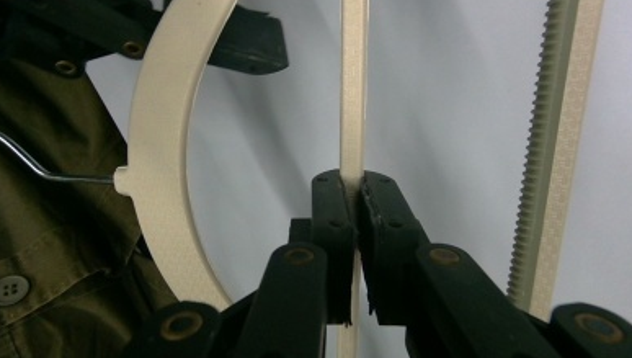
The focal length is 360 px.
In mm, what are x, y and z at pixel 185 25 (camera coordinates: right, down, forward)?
(-29, -34, 79)

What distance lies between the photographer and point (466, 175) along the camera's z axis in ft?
0.569

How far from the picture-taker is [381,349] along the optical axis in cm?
19.6

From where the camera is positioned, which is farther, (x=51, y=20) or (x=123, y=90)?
(x=123, y=90)

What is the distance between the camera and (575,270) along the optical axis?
0.571ft

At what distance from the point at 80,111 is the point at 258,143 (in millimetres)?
122

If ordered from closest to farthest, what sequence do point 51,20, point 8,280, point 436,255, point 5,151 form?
point 436,255, point 51,20, point 8,280, point 5,151

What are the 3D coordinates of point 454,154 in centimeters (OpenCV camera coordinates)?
(6.8, -1.2, 17.3)

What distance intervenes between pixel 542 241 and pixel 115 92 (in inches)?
8.04

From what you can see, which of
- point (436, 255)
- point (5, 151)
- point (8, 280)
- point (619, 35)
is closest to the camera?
point (436, 255)

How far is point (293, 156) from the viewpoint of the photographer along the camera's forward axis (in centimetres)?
18.4

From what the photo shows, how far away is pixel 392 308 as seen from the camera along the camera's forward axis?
74mm

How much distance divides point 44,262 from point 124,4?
150 mm

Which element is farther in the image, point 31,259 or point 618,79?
point 31,259

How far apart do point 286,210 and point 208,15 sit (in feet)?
0.404

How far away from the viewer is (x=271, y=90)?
0.180 metres

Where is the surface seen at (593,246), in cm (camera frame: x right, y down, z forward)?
(13.6, 3.3, 17.1)

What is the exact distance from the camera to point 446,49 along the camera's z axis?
16.5cm

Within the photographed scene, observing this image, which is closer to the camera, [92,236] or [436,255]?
[436,255]

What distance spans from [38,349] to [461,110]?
0.261m

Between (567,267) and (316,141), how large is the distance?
0.140 meters

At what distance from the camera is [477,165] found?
0.564 feet

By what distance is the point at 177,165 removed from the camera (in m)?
0.087
